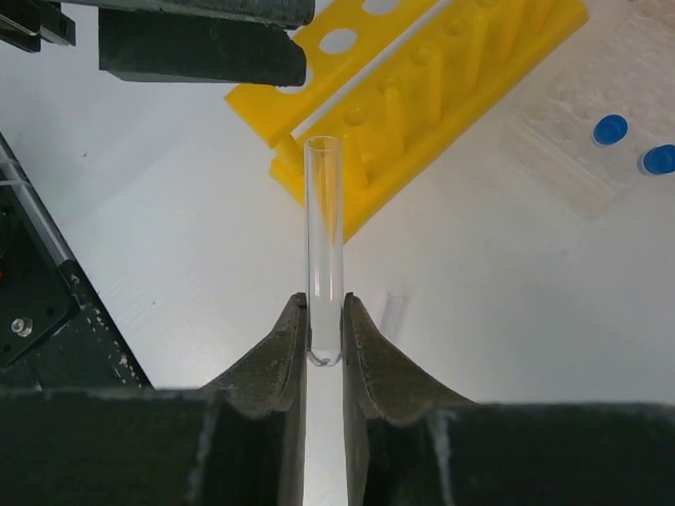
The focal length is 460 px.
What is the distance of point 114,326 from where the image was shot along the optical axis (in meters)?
0.32

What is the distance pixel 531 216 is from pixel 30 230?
0.36 m

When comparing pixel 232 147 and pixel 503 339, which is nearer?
pixel 503 339

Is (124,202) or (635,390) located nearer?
(635,390)

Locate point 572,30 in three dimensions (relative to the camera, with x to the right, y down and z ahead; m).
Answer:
(0.162, -0.154, 0.314)

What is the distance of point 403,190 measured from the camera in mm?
308

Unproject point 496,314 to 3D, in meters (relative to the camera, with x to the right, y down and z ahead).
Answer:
(0.096, 0.037, 0.276)

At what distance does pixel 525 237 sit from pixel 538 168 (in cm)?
4.8

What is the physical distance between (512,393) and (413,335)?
65mm

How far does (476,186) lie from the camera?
0.983ft

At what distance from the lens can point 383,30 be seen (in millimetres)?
238

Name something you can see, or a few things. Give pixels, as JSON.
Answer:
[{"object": "clear rack", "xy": [619, 95]}]

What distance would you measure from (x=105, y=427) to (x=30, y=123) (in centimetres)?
44.8

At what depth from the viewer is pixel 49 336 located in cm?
32.1

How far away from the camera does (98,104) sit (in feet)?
1.23

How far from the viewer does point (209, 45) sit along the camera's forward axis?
174 millimetres

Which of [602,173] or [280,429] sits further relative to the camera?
[602,173]

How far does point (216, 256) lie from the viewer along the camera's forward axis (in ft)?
1.05
